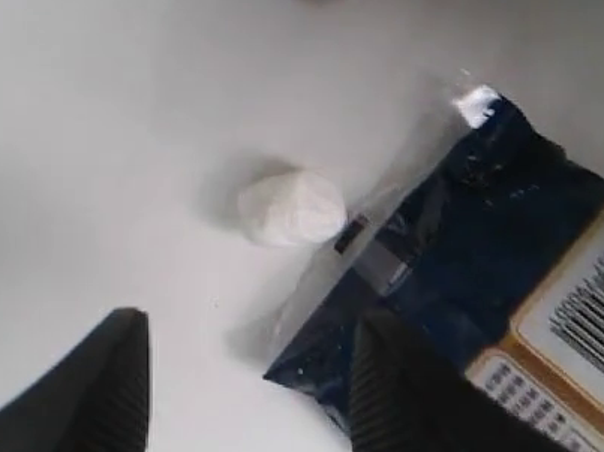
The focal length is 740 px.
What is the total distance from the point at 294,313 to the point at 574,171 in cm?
8.2

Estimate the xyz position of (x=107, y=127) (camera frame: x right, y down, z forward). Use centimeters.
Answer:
(-6.1, -3.1, 22.8)

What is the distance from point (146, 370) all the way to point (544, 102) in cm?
13.6

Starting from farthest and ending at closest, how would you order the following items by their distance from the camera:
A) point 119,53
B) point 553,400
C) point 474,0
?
1. point 119,53
2. point 474,0
3. point 553,400

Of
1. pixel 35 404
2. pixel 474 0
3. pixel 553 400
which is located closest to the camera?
pixel 35 404

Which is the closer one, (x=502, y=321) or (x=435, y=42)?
(x=502, y=321)

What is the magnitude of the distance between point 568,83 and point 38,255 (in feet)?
0.538

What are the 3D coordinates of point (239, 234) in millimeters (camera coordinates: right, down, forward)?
(-19, 2, 218)

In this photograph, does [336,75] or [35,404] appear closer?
[35,404]

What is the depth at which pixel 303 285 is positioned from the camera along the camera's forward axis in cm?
21.1

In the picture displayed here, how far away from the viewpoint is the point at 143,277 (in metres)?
0.223

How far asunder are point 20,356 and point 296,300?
9.2 cm

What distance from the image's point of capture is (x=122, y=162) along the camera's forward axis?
0.227 m

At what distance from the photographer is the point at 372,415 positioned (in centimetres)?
10.7

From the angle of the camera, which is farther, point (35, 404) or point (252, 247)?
point (252, 247)

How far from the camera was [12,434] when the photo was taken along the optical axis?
0.076m

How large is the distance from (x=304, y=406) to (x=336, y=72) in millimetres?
96

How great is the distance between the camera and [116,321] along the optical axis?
10.9 centimetres

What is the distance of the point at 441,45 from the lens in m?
0.209

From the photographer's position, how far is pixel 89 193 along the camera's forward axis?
0.228 meters

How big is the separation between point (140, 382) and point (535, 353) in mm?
104

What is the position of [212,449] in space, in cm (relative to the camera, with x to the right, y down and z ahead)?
(-2.6, 6.5, 21.6)

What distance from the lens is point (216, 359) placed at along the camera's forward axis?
8.56 inches
